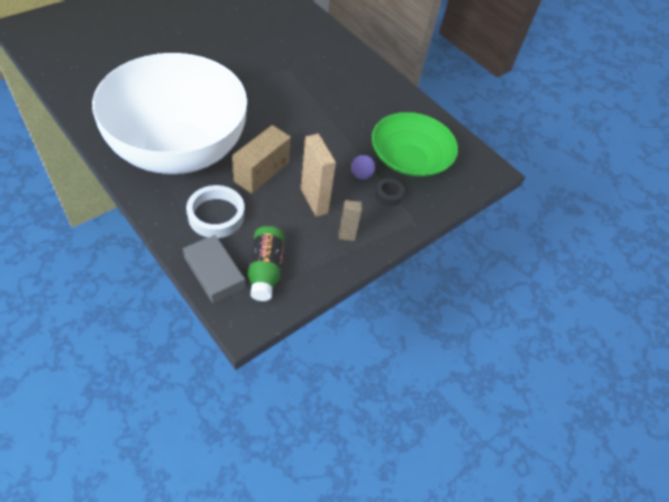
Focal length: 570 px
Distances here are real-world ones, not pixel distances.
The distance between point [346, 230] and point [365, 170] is 137 millimetres.
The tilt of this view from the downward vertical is 36°.
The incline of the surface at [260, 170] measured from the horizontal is 89°.
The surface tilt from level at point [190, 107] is 37°.
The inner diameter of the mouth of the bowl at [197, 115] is 245 millimetres.
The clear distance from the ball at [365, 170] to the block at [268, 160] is 114 millimetres.
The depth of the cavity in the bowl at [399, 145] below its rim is 39 millimetres.
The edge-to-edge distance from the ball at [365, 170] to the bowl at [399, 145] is 14 millimetres.
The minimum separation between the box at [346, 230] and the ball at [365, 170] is 114 millimetres.
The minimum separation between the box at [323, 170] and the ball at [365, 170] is 74 millimetres.
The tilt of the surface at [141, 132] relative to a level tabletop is 31°.
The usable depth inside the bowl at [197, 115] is 103 millimetres.
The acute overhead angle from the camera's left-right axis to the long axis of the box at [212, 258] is 56°.
